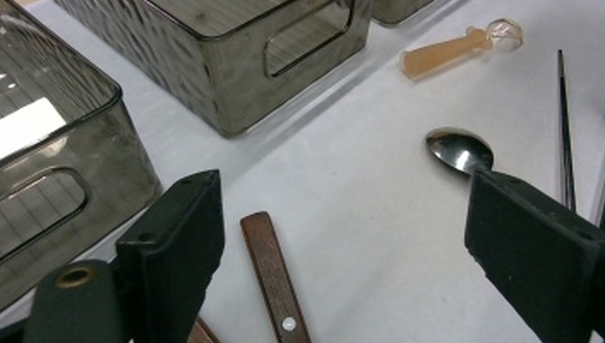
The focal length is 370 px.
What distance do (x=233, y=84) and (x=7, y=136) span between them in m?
0.153

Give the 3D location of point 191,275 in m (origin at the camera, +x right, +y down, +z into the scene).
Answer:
(-0.023, 0.021, 0.078)

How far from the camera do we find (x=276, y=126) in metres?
0.252

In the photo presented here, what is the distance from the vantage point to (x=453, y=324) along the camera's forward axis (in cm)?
17.6

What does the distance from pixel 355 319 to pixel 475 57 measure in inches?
9.37

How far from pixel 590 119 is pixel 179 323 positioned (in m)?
0.308

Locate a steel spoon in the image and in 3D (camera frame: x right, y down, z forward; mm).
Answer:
[458, 151], at (99, -13, 232)

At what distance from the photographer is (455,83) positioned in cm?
28.1

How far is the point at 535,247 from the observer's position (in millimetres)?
74

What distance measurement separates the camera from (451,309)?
18.0cm

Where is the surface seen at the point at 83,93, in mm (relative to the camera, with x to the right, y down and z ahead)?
(-125, -44, 213)

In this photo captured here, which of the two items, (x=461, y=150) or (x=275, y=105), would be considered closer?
(x=461, y=150)

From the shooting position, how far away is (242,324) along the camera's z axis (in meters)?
0.176

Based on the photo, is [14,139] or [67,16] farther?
[67,16]

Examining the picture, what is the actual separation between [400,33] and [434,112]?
0.317ft

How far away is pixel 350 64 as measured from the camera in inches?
11.47

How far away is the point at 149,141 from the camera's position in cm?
24.2

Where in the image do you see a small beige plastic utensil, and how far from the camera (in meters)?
(453, 50), 0.286 meters

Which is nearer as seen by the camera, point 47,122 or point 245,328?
point 245,328
